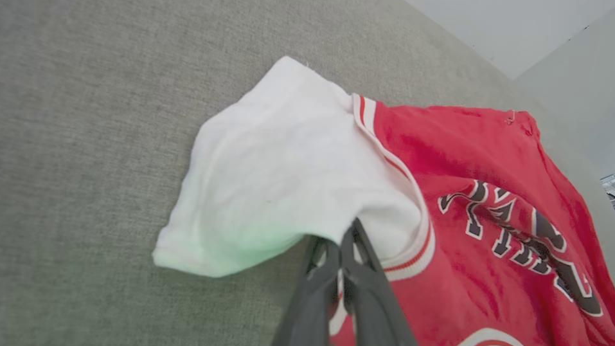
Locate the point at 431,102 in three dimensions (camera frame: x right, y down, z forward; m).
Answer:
(0.103, -0.059, 0.257)

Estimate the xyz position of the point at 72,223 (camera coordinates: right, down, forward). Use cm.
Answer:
(-8.7, 1.9, 12.5)

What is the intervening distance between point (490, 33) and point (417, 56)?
479 millimetres

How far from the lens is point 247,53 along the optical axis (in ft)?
0.626

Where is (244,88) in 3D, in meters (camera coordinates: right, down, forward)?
(-0.034, -0.046, 0.179)

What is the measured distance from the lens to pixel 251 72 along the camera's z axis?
0.609 ft

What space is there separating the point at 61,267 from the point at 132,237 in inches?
0.93

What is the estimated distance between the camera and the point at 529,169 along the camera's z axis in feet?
0.896

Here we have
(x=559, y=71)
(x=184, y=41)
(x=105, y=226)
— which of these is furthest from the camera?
(x=559, y=71)

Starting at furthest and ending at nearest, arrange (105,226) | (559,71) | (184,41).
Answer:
(559,71), (184,41), (105,226)

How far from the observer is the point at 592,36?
65.3 cm

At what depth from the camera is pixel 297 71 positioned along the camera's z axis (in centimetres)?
17.5

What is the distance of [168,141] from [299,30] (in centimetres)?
12.3

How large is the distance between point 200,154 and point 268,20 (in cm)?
11.5

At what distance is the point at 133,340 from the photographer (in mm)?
122

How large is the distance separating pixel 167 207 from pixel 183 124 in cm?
4.1

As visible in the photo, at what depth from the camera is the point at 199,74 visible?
0.558ft

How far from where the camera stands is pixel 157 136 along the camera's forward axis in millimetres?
149

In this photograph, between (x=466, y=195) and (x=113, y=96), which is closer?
(x=113, y=96)

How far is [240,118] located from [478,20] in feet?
2.113

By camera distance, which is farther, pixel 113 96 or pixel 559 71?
pixel 559 71

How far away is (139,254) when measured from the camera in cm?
13.0
